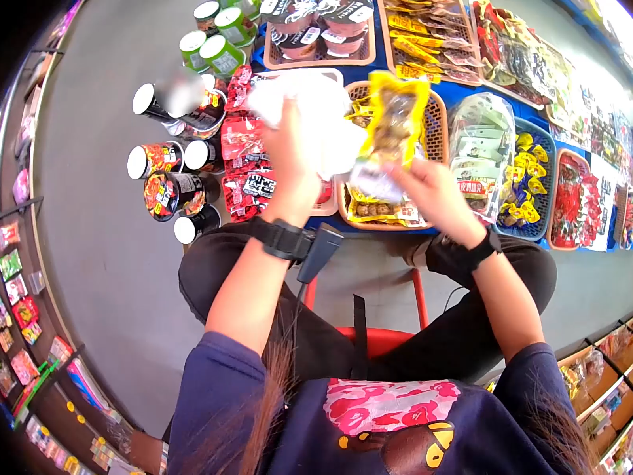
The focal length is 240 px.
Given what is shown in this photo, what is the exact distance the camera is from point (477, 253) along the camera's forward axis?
0.766 ft

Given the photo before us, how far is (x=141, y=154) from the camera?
14.76 inches

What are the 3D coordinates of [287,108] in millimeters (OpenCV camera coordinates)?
(-33, -133, 225)

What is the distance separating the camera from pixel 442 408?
0.573 ft

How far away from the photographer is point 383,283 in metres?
0.808

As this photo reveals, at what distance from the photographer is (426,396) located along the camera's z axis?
0.207 metres

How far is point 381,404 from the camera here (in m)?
0.215

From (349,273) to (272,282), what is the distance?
57.2cm

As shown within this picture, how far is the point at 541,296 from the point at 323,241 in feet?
1.130

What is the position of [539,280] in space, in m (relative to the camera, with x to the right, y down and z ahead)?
(0.329, 0.058, 0.244)

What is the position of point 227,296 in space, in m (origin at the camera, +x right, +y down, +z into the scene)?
(-0.097, 0.061, 0.245)

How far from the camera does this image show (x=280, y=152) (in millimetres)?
230

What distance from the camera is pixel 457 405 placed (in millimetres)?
170

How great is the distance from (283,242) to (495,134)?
54.4 centimetres

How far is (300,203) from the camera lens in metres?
0.247
